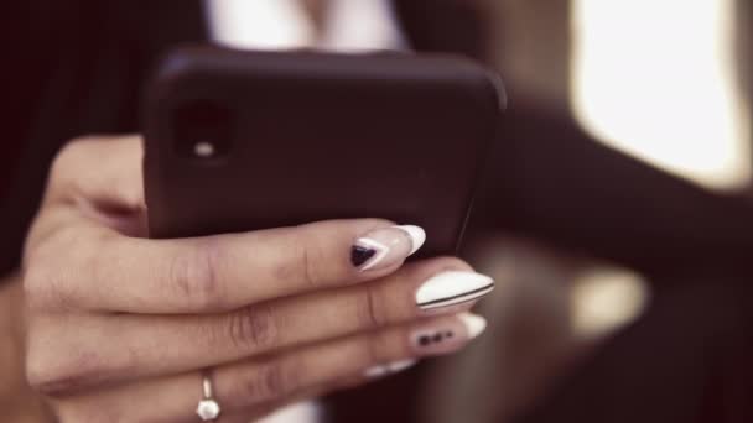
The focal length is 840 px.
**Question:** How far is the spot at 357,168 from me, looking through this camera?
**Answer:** 18.0 centimeters.

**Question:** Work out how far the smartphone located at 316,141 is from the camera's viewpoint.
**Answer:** 17.4 centimeters.

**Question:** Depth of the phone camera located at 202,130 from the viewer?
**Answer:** 16.8 centimeters.

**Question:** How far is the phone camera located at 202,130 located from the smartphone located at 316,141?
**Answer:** 2.3 centimeters.

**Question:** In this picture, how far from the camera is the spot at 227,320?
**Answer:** 18.9 centimeters.

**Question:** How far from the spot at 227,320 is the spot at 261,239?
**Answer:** 2.4 centimeters.

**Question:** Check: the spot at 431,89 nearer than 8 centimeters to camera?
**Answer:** No.

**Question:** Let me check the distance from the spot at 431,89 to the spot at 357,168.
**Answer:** 2.4 centimeters.

